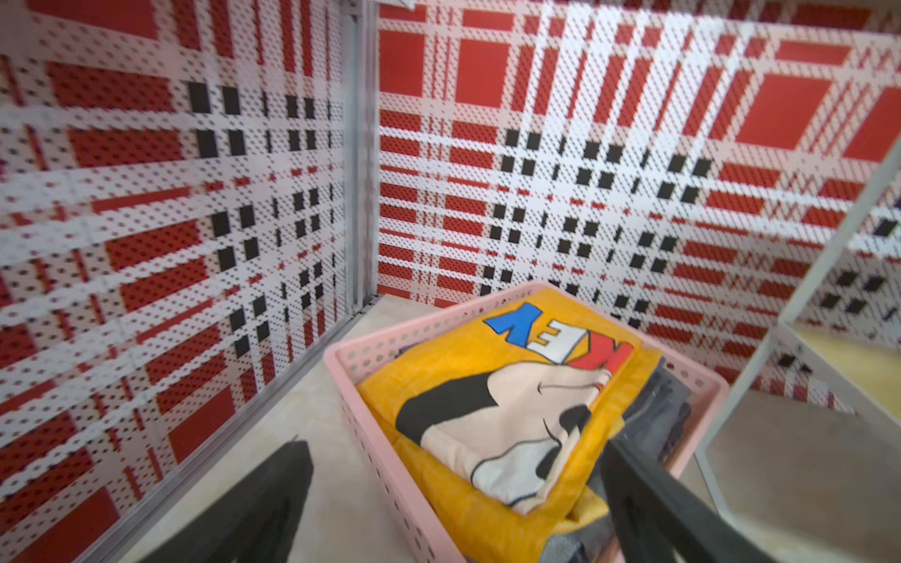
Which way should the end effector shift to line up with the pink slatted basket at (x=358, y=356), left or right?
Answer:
Left
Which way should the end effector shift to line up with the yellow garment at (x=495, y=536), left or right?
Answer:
Right
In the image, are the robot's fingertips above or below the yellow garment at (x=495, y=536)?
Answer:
Above
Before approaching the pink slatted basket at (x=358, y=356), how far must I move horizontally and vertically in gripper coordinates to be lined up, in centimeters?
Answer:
Left by 9.8 cm and down by 12.2 cm
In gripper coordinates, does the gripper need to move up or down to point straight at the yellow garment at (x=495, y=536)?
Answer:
Down
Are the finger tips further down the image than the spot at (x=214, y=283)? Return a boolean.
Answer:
True
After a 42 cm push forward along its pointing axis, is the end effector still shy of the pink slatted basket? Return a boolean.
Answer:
False
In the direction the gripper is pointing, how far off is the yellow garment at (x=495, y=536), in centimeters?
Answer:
Approx. 4.3 cm
